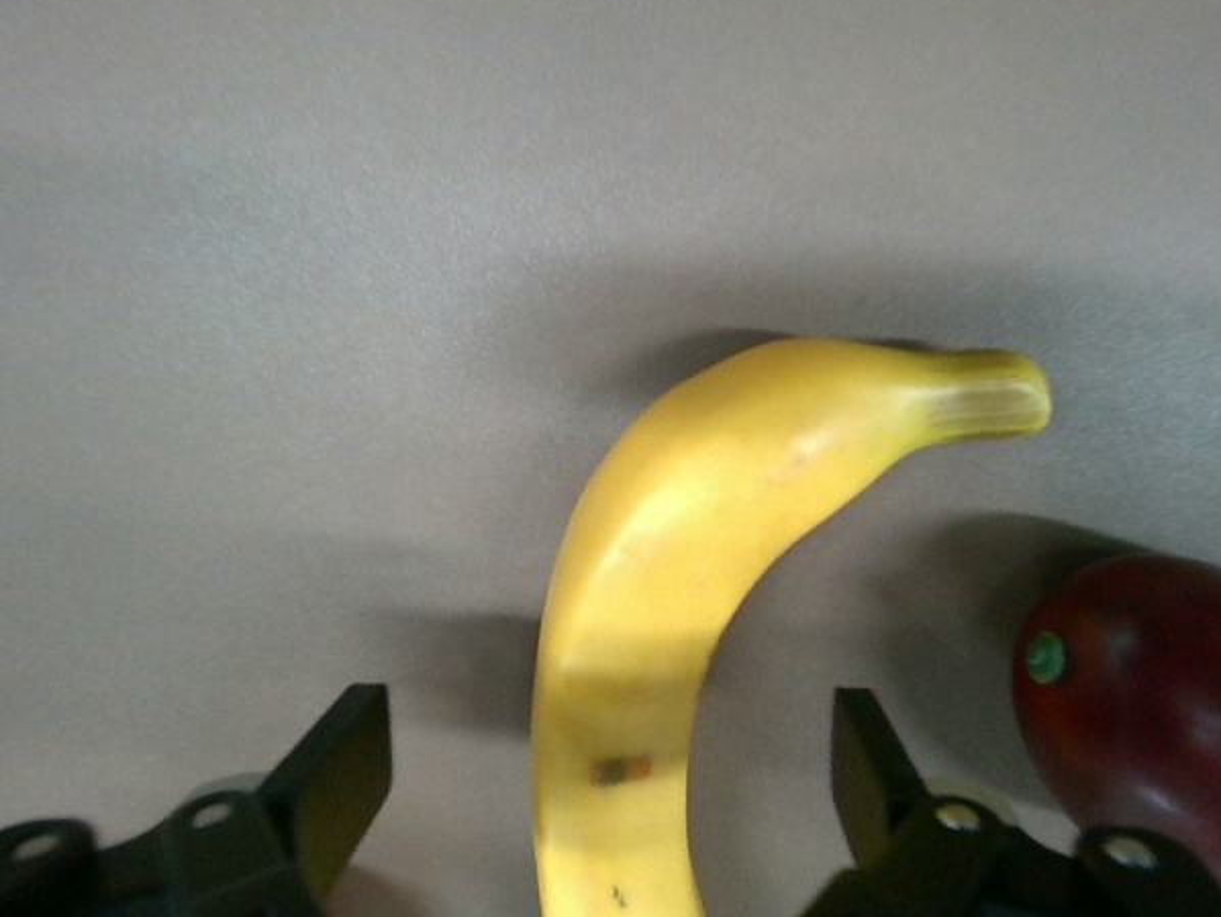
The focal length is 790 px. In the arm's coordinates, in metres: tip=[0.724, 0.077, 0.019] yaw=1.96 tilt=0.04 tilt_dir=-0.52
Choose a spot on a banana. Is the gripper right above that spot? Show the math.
Banana: pixel (674, 529)
Going straight down, the gripper lands at: (610, 734)
Offset right in the picture: about 0.014 m
Offset up in the picture: about 0.047 m
Picture right, in the arm's axes = (cos(yaw), sin(yaw)) = (cos(1.96), sin(1.96)) = (-0.379, 0.925)
Picture up, in the arm's axes = (-sin(yaw), cos(yaw)) = (-0.925, -0.379)
Move = offset right * picture right + offset up * picture up = 0.014 * (-0.379, 0.925) + 0.047 * (-0.925, -0.379) = (-0.049, -0.005) m
Target = tip + move = (0.724, 0.077) + (-0.049, -0.005) = (0.675, 0.072) m
Distance to move = sqrt((-0.049)^2 + (-0.005)^2) = 0.049 m
Lined up (within 0.02 m)? 0.049 >= 0.02, so no
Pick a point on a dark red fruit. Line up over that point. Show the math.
Dark red fruit: pixel (1185, 734)
Going straight down, the gripper lands at: (610, 734)
Offset right in the picture: about 0.099 m
Offset up in the picture: about 0.015 m
Picture right, in the arm's axes = (cos(yaw), sin(yaw)) = (cos(1.96), sin(1.96)) = (-0.379, 0.925)
Picture up, in the arm's axes = (-sin(yaw), cos(yaw)) = (-0.925, -0.379)
Move = offset right * picture right + offset up * picture up = 0.099 * (-0.379, 0.925) + 0.015 * (-0.925, -0.379) = (-0.051, 0.086) m
Target = tip + move = (0.724, 0.077) + (-0.051, 0.086) = (0.673, 0.163) m
Distance to move = sqrt((-0.051)^2 + 0.086^2) = 0.100 m
Already lined up (within 0.02 m)? 0.100 >= 0.02, so no
